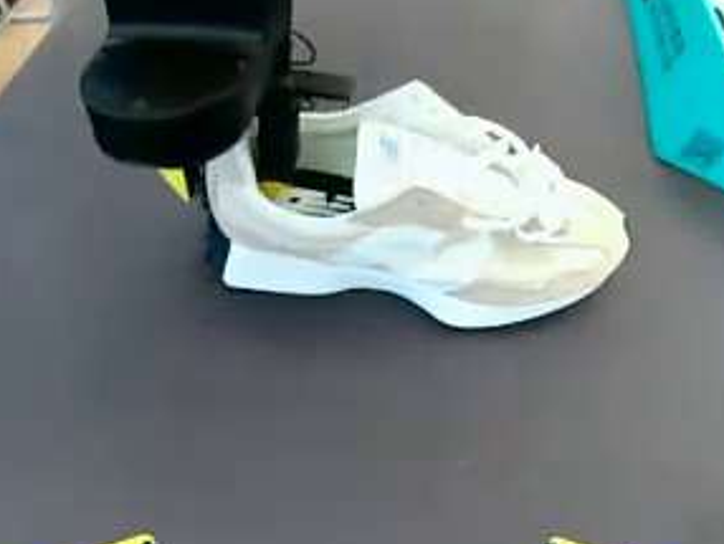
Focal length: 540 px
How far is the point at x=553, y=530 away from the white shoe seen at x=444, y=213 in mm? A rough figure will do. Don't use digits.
Two hundred fourteen millimetres
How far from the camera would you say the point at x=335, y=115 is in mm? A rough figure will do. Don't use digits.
Three hundred twenty-one millimetres
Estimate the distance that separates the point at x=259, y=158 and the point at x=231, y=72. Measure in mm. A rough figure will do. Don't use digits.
One hundred twenty-one millimetres
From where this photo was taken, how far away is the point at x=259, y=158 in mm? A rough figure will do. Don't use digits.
Three hundred millimetres
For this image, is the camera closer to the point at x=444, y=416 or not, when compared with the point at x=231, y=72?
Nope
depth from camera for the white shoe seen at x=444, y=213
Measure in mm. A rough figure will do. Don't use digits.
Two hundred eighty-two millimetres
